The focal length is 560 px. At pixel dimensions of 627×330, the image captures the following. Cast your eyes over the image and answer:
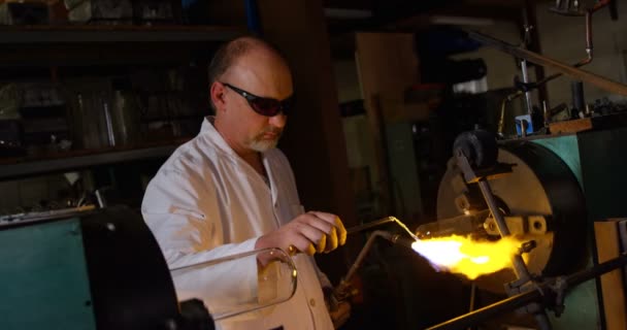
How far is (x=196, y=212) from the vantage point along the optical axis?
1267 mm

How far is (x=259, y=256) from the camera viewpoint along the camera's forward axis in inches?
40.6

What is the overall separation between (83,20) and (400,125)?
1959 millimetres

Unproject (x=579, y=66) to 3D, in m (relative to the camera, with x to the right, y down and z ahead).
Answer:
(0.61, -0.23, 1.29)

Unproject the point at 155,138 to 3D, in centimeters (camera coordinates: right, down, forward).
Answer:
(-66, -11, 232)

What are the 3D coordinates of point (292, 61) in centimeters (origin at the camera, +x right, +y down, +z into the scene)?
(-9, -46, 246)

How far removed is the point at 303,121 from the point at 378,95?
1.50 metres

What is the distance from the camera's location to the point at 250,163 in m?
1.62

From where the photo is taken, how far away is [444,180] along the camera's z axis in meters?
1.17

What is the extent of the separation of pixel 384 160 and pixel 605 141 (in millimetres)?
2533

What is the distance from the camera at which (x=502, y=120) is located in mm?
1314

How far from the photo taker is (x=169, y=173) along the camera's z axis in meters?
1.34

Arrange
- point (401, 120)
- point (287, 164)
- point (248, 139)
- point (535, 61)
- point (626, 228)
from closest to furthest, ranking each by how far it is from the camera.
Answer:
point (626, 228) → point (535, 61) → point (248, 139) → point (287, 164) → point (401, 120)

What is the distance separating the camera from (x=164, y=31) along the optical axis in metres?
2.20

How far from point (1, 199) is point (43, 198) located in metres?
0.16

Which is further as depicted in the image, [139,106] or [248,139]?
[139,106]

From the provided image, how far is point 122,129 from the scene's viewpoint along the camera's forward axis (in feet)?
7.39

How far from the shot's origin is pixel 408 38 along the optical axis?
14.1 ft

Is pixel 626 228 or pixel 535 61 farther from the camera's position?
pixel 535 61

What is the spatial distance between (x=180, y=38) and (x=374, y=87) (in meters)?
1.94

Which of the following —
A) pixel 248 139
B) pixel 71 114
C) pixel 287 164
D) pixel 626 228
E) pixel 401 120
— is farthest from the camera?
pixel 401 120

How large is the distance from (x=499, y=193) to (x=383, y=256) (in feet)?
4.99

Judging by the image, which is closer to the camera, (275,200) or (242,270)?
(242,270)
